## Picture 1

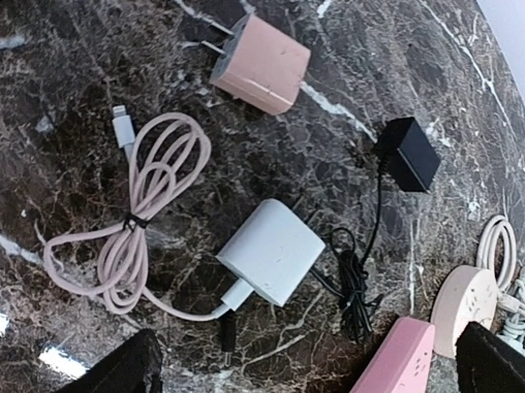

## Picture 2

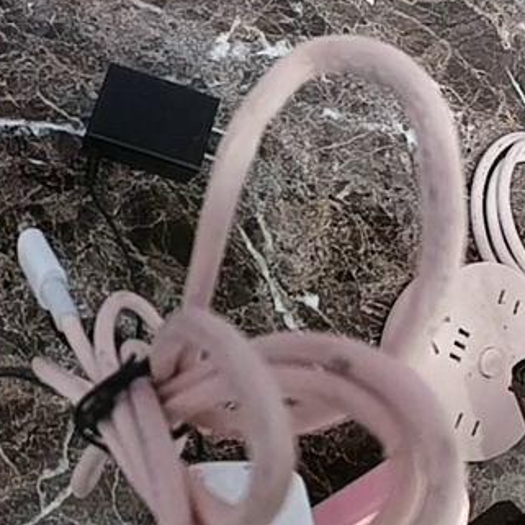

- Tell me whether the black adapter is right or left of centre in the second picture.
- Left
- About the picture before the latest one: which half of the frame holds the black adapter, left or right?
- Right
